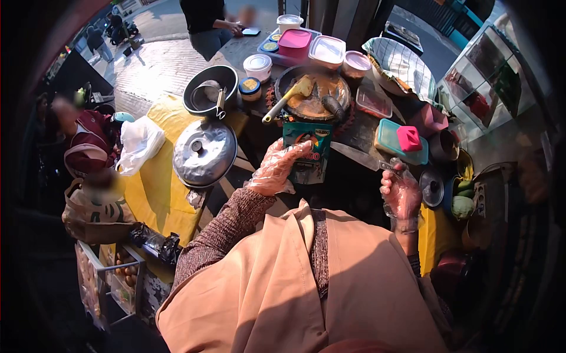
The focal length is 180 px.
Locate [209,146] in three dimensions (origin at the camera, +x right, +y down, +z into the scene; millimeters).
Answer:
(-298, -138, 617)

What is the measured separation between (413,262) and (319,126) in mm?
365

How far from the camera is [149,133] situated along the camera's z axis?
610mm

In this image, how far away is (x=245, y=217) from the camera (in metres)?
0.326

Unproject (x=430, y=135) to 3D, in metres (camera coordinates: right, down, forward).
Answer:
(0.675, -0.229, 0.652)

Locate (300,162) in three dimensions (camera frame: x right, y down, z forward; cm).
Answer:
(2.0, -3.9, 34.2)

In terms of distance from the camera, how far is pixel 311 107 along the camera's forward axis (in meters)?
0.647

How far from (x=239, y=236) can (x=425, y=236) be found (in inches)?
29.59

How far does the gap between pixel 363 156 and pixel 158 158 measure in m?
0.826

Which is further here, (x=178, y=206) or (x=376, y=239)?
(x=178, y=206)

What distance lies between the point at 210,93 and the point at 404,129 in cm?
80.7

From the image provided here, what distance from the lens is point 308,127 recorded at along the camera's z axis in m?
0.319

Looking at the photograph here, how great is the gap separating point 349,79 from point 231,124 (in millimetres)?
532

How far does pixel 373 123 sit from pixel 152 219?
1039mm

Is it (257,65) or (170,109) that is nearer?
(257,65)

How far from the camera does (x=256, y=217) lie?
0.338 metres

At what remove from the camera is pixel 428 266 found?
1.865 feet

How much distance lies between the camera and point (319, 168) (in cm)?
34.9

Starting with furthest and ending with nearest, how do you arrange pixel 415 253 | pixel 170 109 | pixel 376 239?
pixel 170 109 → pixel 415 253 → pixel 376 239

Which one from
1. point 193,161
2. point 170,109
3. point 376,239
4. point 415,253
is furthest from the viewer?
point 170,109

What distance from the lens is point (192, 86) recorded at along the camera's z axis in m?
0.617

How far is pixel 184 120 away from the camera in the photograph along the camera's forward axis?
2.246 ft

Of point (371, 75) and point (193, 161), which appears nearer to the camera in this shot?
point (193, 161)
